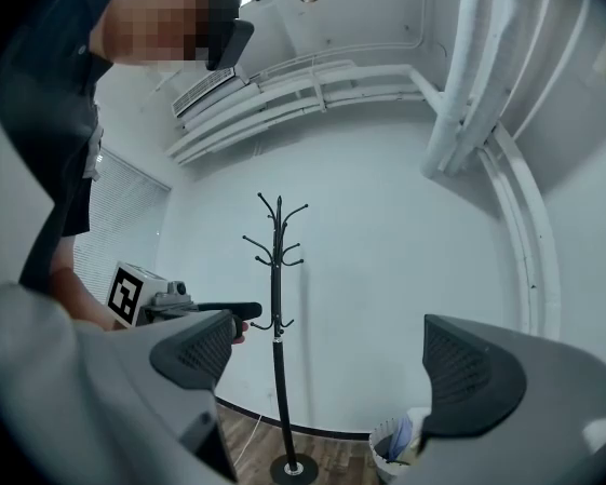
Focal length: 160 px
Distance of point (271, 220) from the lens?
55.7 inches.
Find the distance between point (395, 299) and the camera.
36.2 inches.
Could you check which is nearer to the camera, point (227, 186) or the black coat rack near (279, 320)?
The black coat rack near (279, 320).
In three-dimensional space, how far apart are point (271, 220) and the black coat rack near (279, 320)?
34.2 inches.
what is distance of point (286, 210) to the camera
54.6 inches.
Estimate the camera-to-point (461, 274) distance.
30.6 inches.
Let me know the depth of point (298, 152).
59.6 inches.
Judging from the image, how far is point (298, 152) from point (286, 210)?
25.1 inches.
